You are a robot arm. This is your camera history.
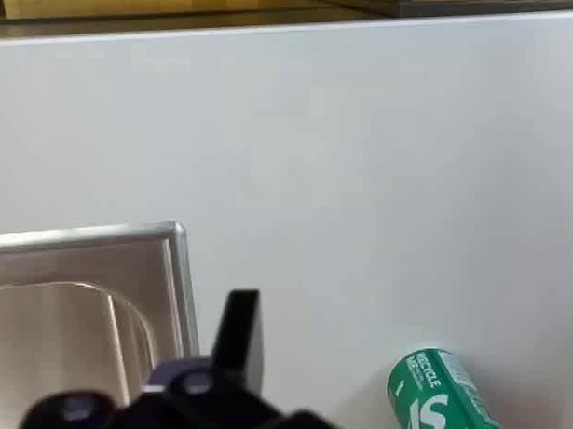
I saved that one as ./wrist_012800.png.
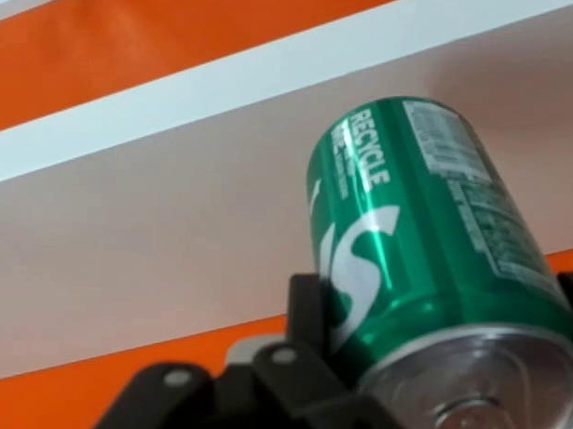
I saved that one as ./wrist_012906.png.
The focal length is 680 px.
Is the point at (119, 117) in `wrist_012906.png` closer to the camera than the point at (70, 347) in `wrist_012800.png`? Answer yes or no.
Yes.

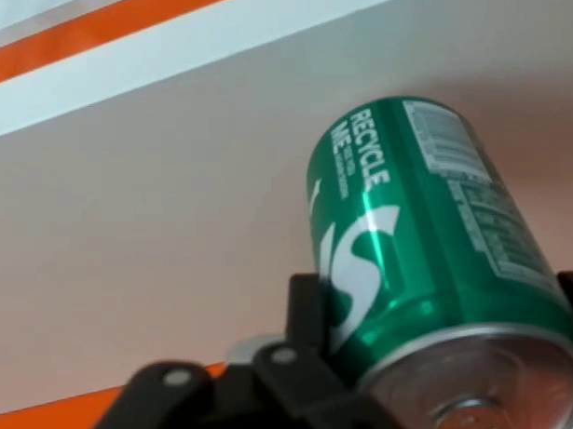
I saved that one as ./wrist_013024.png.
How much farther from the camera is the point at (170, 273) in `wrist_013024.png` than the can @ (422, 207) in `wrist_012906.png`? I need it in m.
0.14 m.

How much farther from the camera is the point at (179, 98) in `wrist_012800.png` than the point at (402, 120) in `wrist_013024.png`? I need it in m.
0.21 m.

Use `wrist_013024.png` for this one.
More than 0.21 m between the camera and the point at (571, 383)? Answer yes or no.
No.

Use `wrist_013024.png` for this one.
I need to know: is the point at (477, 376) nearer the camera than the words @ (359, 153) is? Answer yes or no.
Yes.

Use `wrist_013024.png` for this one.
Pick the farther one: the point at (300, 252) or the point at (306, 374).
The point at (300, 252).

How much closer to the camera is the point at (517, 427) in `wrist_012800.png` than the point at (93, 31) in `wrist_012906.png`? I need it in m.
0.17 m.

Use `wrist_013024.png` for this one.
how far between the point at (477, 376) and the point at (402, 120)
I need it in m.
About 0.08 m.

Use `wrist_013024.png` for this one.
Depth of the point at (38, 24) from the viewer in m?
About 0.69 m.

